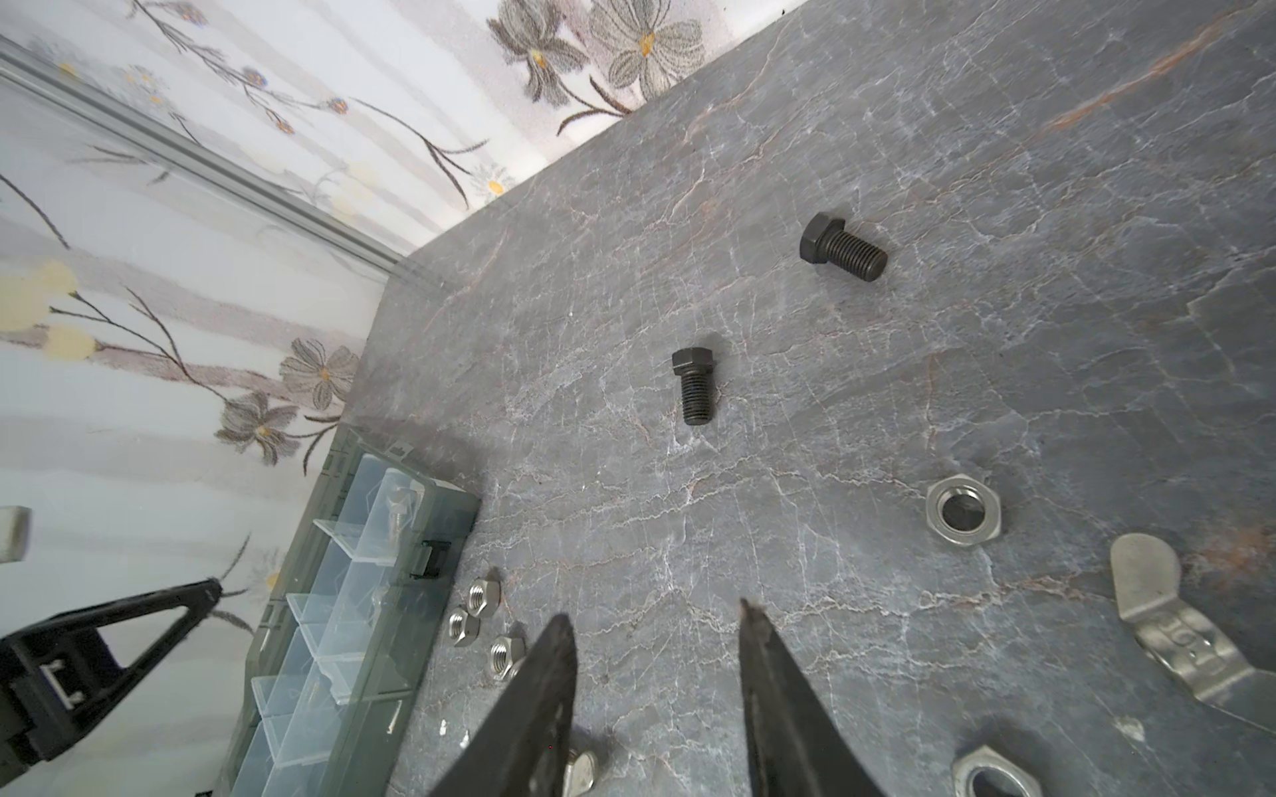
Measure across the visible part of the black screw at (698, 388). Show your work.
True size ≈ 4.2 cm
Edges: (690, 347), (705, 423)
Size in the image = √((705 − 690)² + (423 − 347)²) = 77 px
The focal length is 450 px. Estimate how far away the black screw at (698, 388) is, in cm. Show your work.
Depth = focal length × true size / size in the image = 450 × 4.2 / 77 = 24.5 cm
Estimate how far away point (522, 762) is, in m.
0.06
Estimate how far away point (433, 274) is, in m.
0.63
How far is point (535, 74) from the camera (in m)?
0.46
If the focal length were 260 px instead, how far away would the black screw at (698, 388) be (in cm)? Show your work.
Depth = focal length × true size / size in the image = 260 × 4.2 / 77 = 14.2 cm
